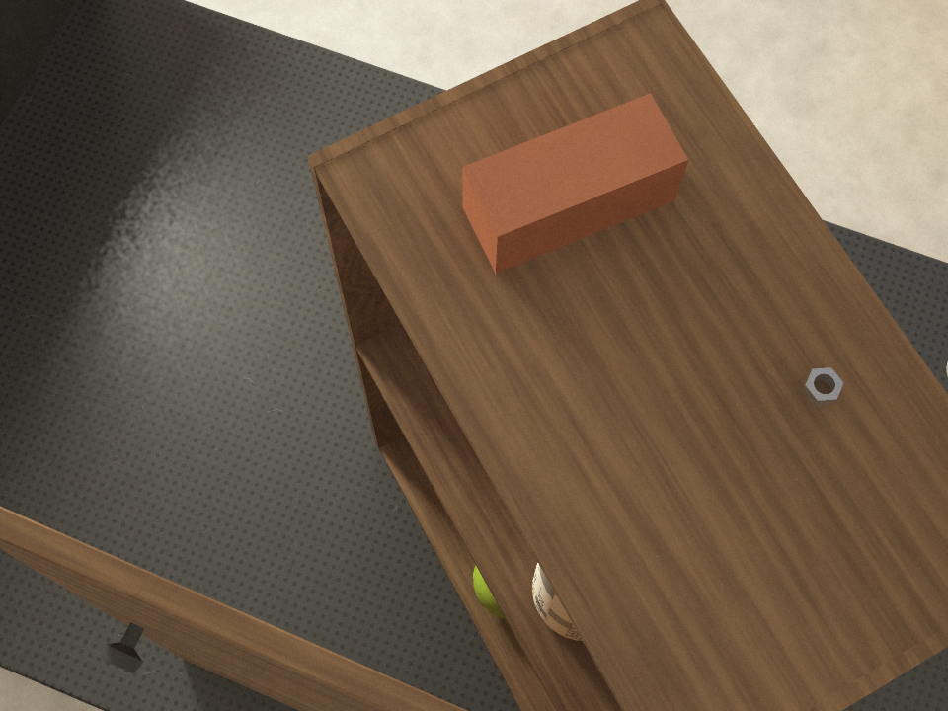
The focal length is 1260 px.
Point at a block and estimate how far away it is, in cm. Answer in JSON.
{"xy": [573, 182], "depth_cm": 59.9}
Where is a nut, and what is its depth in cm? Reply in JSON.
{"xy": [826, 377], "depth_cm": 60.4}
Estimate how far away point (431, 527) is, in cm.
110.1
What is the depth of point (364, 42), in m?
2.084
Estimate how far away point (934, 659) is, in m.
1.071
